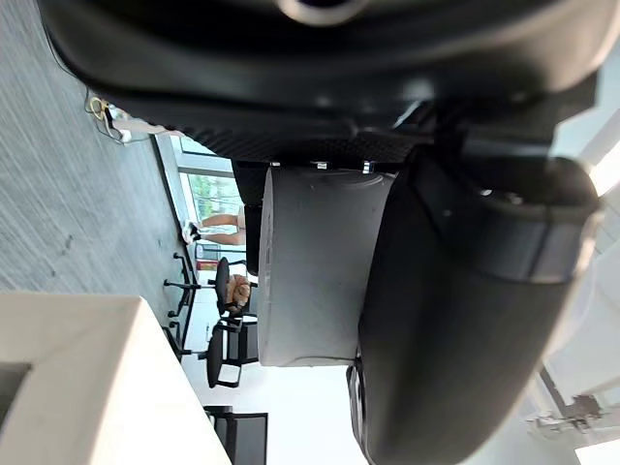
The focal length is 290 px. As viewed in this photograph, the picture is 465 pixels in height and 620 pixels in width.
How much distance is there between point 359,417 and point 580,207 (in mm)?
63

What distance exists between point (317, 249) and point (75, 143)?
170.4cm

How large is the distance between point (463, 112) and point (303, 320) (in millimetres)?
55

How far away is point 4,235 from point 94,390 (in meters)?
1.197

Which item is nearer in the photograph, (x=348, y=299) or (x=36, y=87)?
(x=348, y=299)

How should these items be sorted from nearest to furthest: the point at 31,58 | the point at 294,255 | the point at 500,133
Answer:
the point at 500,133
the point at 294,255
the point at 31,58

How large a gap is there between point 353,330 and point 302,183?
0.040 meters

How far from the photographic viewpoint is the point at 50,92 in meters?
1.103

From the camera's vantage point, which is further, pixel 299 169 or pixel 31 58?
pixel 31 58

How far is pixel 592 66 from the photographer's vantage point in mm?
42

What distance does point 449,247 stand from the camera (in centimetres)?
4.5

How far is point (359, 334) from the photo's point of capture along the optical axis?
7.1 cm

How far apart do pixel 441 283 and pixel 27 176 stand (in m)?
1.478

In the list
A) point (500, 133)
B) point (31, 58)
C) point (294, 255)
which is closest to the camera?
point (500, 133)

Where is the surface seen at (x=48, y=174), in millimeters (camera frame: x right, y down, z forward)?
(-1087, -282, 1122)

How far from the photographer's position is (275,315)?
0.072 meters

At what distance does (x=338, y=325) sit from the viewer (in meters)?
0.073

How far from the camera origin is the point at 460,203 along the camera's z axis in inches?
1.71

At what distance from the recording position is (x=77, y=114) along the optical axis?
4.194 ft

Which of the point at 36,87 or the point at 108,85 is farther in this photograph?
the point at 36,87

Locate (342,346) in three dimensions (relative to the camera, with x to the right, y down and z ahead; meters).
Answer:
(0.005, 0.026, 0.074)

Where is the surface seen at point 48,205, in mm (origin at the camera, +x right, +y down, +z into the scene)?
(-1091, -160, 1128)

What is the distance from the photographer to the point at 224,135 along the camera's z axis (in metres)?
0.065
